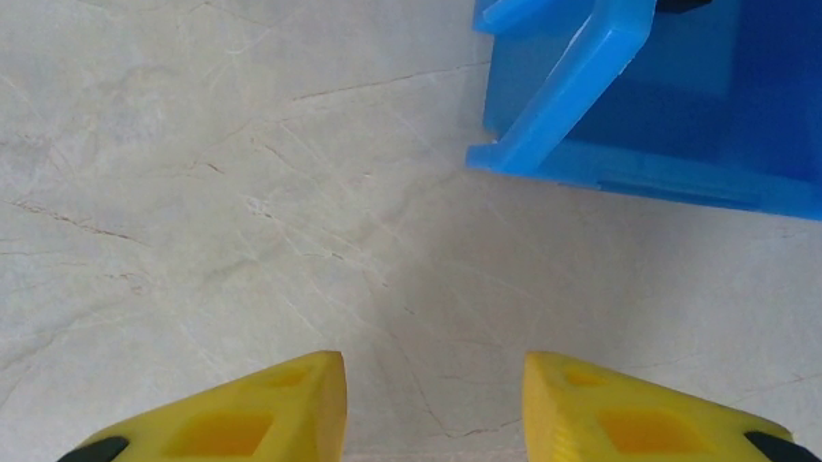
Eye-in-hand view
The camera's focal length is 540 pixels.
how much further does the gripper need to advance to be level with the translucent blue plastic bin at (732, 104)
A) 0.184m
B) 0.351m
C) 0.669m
A)
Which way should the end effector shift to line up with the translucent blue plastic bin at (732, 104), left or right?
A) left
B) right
B)
